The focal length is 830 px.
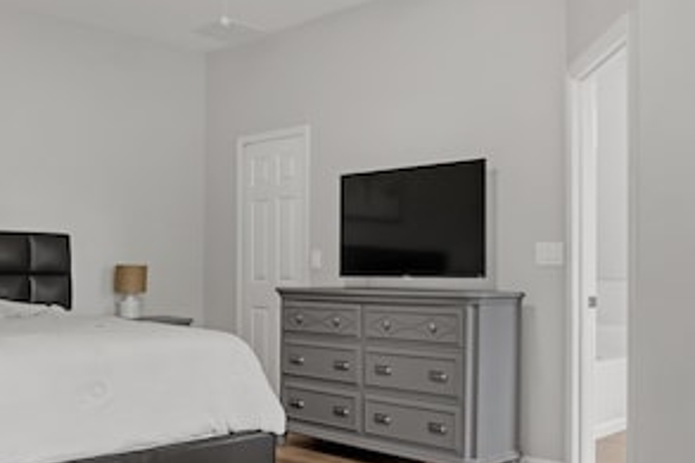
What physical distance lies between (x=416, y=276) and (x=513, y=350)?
2.48 ft

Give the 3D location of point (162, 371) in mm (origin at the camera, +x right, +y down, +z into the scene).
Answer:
(-764, 585, 3496)

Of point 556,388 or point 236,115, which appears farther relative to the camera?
point 236,115

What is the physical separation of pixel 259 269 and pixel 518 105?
2.43 m

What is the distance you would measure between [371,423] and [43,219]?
8.71 feet

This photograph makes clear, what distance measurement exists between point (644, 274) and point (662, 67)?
778 mm

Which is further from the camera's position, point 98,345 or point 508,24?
point 508,24

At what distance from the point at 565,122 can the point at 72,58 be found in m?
3.47

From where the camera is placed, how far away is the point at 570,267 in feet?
13.4

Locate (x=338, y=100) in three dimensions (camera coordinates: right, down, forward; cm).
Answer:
(-5, -85, 545)

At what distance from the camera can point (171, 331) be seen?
3.77 metres

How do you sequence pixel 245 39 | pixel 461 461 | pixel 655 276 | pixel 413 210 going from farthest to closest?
1. pixel 245 39
2. pixel 413 210
3. pixel 461 461
4. pixel 655 276

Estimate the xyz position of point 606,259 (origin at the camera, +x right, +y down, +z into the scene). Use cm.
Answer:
(202, 22, 635)

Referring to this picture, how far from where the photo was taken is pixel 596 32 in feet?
12.1

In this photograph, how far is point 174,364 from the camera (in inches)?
140

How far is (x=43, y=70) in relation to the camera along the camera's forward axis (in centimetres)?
568

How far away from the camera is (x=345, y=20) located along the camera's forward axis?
543 cm

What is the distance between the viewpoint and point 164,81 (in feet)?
20.8

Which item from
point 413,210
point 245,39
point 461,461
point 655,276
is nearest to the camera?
point 655,276

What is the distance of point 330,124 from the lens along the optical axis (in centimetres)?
549

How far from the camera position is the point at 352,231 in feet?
16.8

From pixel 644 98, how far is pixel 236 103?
374cm
